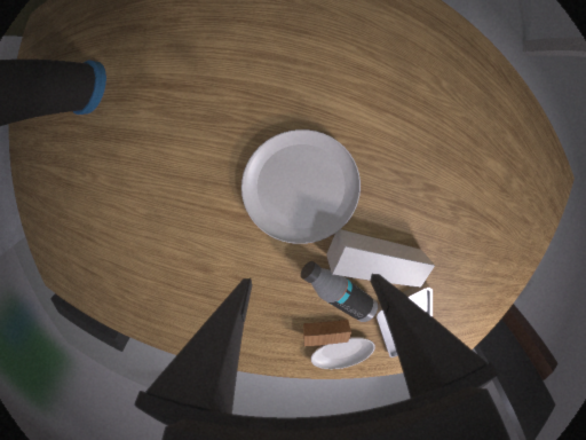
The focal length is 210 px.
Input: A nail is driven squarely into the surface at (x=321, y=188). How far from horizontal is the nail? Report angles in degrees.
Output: 90 degrees
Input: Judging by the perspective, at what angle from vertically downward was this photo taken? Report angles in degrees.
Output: 25 degrees
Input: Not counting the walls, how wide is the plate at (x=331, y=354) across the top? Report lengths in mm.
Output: 149 mm
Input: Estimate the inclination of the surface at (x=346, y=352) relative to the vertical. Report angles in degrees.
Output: 88 degrees
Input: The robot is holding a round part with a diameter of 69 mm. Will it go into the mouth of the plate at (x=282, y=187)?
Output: yes
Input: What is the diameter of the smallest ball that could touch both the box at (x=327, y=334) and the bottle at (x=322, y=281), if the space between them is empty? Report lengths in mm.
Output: 37 mm
